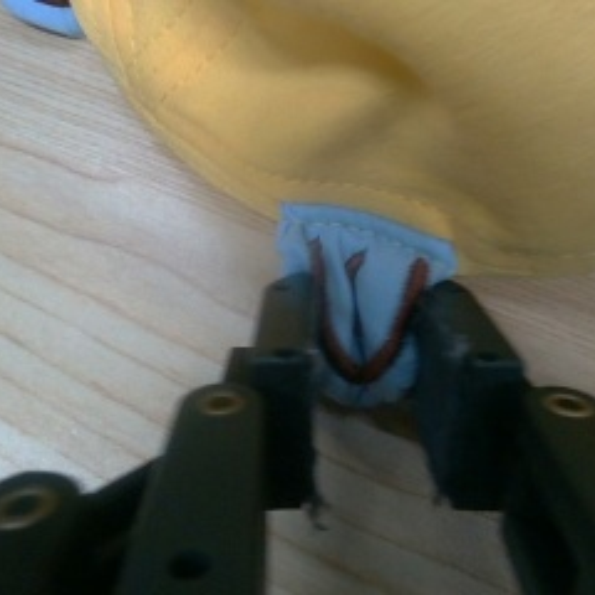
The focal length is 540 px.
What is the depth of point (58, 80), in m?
0.14
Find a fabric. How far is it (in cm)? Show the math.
Location: (378, 264)
Edges: (325, 357), (378, 215)
Span in pixels = √((378 - 325)² + (357 - 215)²) = 152 px
Real span ≈ 2.6 cm
Distance = focal length × real span / span in pixels = 540 × 2.6 / 152 = 9.2 cm
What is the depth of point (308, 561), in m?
0.10
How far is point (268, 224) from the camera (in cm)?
12.8
